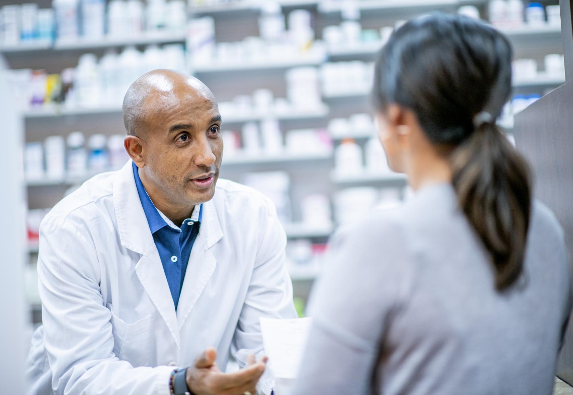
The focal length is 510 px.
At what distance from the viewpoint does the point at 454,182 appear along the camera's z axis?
628 mm

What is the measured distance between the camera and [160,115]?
138 centimetres

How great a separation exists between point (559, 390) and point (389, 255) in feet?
2.44

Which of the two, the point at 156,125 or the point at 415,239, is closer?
the point at 415,239

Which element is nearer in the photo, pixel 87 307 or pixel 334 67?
pixel 87 307

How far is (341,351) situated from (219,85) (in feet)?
10.7

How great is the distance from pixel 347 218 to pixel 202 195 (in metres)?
1.97

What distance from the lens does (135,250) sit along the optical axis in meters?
1.35

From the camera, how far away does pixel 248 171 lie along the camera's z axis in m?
3.60

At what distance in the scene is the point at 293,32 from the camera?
11.0 ft

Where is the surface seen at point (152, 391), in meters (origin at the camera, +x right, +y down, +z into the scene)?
(-0.29, 0.42, 1.09)

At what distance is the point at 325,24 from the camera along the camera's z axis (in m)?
3.58

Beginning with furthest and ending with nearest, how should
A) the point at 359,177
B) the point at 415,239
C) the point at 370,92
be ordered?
the point at 359,177
the point at 370,92
the point at 415,239

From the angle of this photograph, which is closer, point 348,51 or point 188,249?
point 188,249

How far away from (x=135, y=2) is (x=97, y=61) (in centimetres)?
52

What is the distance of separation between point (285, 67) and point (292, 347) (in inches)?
106

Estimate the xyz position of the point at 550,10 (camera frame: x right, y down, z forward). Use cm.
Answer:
(168, -119, 324)

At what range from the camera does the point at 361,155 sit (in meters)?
3.45

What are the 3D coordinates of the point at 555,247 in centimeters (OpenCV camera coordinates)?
(36, 7, 69)

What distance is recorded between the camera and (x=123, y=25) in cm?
344

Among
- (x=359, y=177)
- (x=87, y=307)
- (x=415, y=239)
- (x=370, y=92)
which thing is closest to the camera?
(x=415, y=239)

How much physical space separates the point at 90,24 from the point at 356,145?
1.99m

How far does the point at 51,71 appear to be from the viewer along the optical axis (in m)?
3.77
